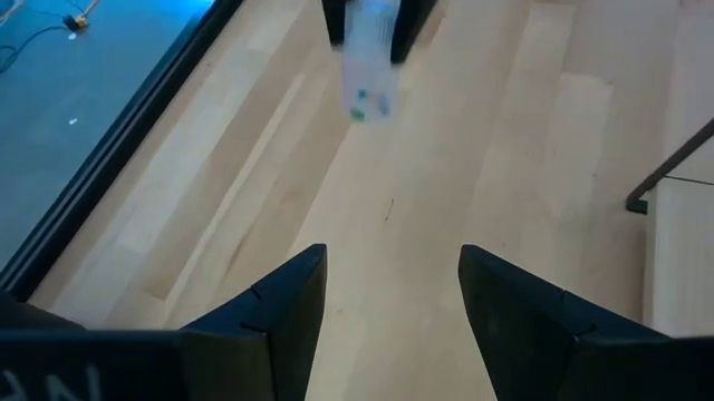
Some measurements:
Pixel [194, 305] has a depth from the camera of 33 centimetres.
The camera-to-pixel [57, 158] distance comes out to 175 centimetres.
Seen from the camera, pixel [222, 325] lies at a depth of 6 centimetres.
